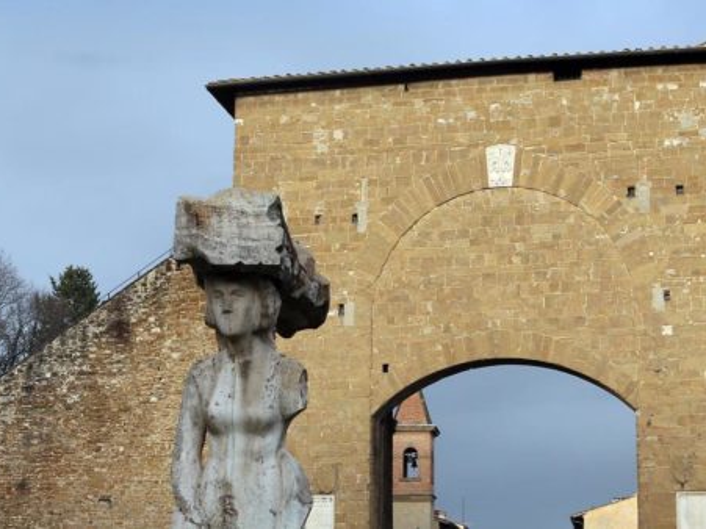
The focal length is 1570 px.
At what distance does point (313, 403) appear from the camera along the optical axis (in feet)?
60.2

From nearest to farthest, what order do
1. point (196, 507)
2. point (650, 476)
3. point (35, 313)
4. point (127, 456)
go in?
point (196, 507)
point (650, 476)
point (127, 456)
point (35, 313)

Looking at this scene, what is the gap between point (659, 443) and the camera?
17.3 metres

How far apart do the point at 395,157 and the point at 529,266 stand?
84.7 inches

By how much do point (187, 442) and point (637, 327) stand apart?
11145 mm

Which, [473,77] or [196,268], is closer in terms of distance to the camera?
[196,268]

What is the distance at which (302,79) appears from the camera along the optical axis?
62.6ft

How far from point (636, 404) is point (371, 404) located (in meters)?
3.02

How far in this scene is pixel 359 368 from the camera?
60.2ft

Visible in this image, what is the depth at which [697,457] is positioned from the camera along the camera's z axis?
56.2ft

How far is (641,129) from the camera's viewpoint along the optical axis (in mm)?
18114

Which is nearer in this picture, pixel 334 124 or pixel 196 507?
pixel 196 507

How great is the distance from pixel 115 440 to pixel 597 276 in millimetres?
7131

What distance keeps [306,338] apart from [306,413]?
0.91 meters

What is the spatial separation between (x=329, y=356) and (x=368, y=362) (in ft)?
1.55

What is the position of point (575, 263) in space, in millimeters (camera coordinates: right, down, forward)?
(2532, -9, 17910)

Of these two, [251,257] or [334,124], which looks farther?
[334,124]

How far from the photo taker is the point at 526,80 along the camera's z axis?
18550 millimetres

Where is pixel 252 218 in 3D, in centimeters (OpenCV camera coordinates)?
(-45, -21, 706)

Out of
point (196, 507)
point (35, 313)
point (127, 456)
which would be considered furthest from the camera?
point (35, 313)

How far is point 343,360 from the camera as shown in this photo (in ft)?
60.3

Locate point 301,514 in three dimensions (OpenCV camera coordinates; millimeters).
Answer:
(-233, 1125, 7082)

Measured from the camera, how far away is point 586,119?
18.3 m
